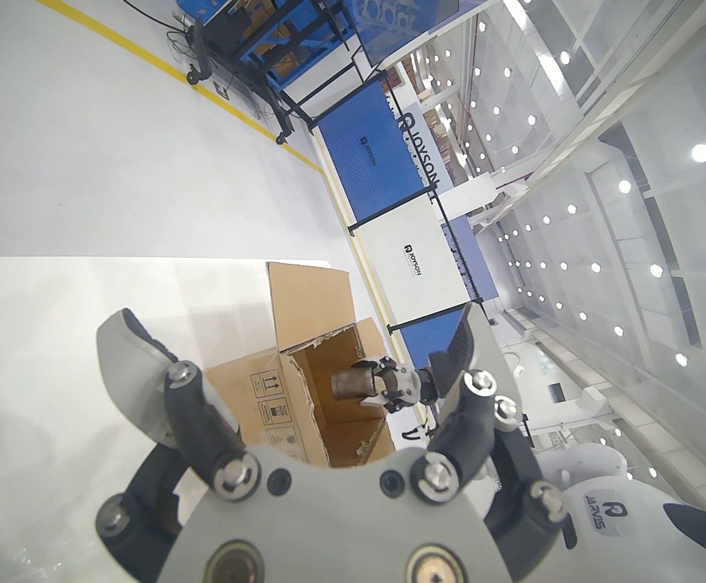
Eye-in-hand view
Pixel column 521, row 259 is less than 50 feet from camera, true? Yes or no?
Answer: yes
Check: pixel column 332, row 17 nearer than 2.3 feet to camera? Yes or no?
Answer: no
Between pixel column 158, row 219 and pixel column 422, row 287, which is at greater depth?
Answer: Pixel column 422, row 287 is deeper.
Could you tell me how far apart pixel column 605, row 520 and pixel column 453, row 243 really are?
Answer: About 9.9 feet apart.
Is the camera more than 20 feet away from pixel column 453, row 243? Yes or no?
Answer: no
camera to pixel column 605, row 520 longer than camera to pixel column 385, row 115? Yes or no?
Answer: no
